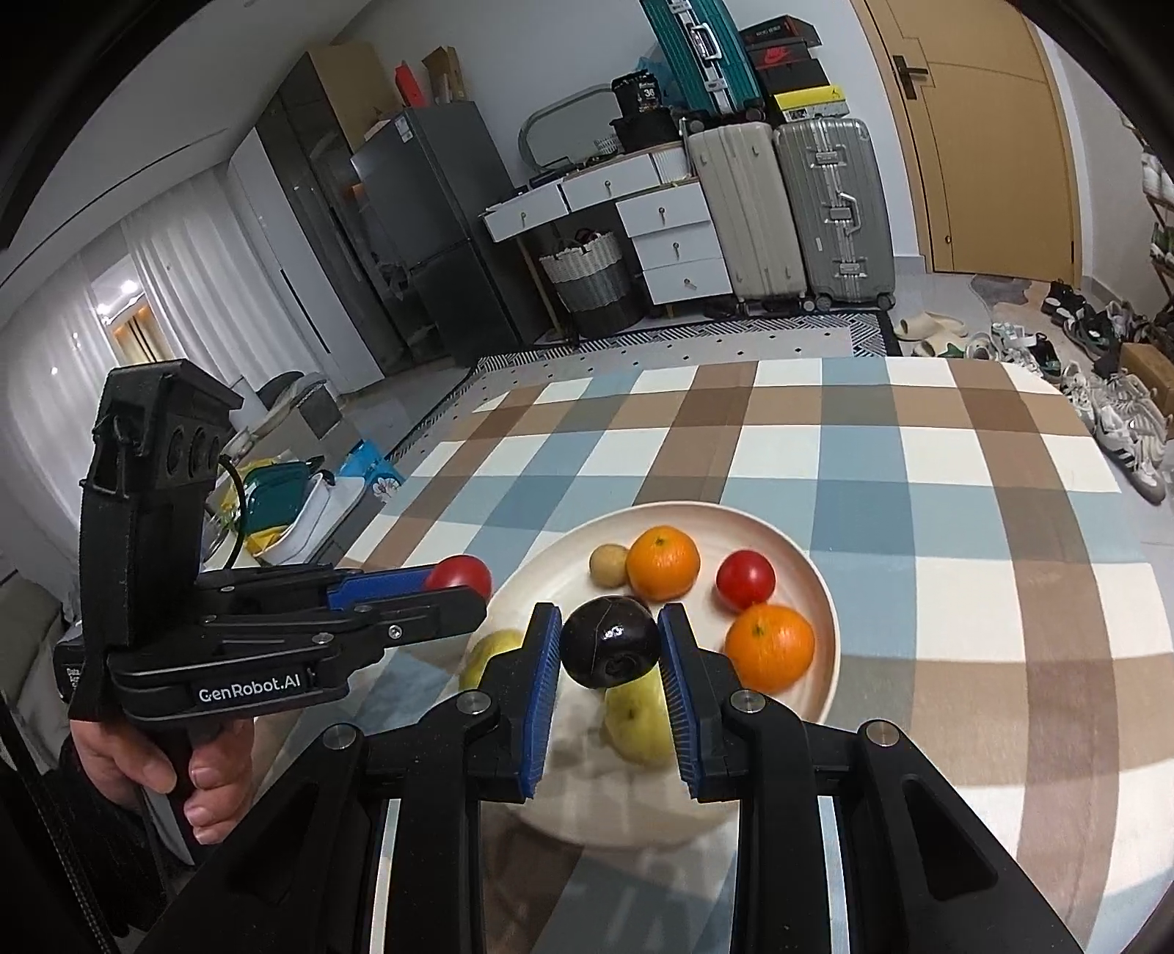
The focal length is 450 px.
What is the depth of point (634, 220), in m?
1.875
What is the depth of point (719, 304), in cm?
209.5
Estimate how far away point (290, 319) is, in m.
3.166
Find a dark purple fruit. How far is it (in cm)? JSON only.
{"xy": [609, 642], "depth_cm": 12.1}
